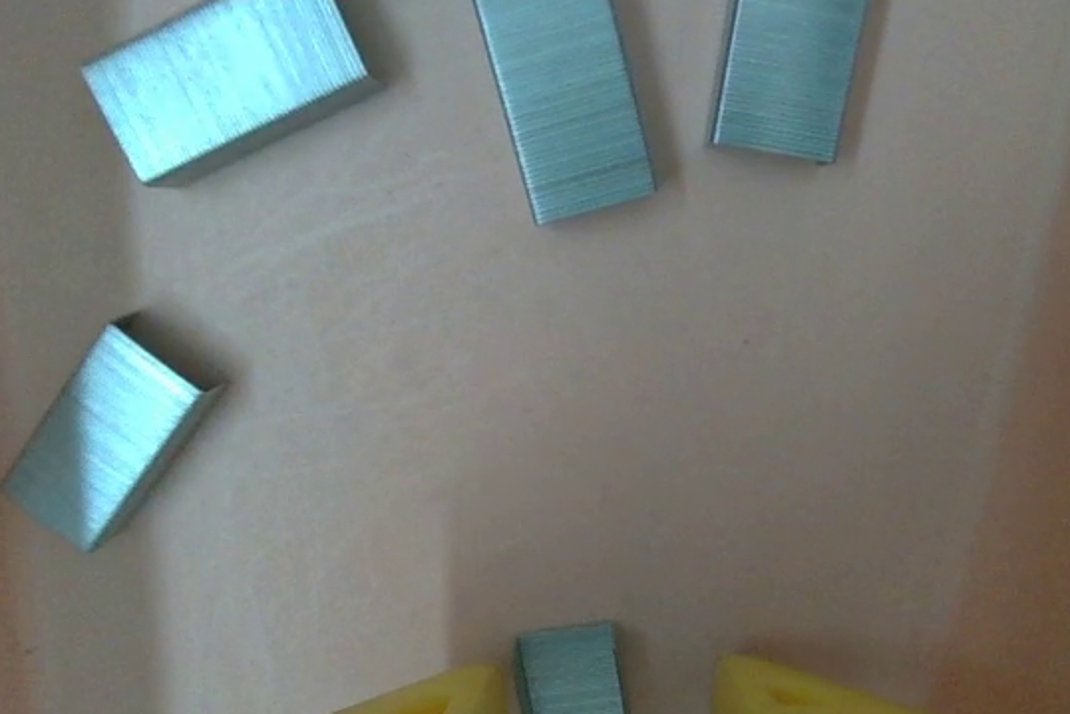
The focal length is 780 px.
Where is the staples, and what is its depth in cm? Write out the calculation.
Pixel: (555, 66)
Edge pixels: (496, 79), (623, 47)
Span in the image = √((623 − 496)² + (79 − 47)²) = 131 px
Actual span ≈ 1.2 cm
Distance = focal length × actual span / span in the image = 780 × 1.2 / 131 = 7.1 cm
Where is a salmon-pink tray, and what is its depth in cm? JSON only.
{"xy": [798, 440], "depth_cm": 8.9}
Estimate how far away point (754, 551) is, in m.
0.09
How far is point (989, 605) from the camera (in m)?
0.09
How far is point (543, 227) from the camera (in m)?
0.08
